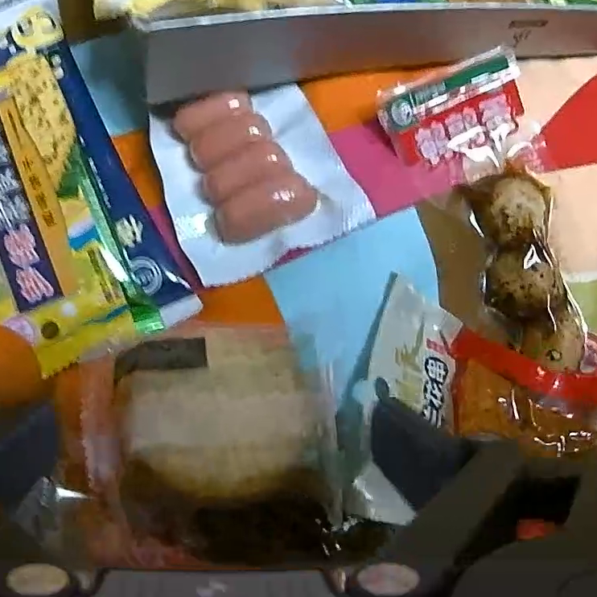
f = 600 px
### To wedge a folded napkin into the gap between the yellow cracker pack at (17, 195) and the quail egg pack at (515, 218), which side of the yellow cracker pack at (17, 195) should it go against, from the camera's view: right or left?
Right.

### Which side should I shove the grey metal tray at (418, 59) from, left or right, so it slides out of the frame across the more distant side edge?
Right.

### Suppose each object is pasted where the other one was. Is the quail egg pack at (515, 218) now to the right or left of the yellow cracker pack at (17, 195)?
Left.

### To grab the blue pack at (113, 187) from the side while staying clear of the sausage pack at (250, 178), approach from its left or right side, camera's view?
Left.

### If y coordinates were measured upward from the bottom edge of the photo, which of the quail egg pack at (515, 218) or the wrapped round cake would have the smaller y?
The wrapped round cake.

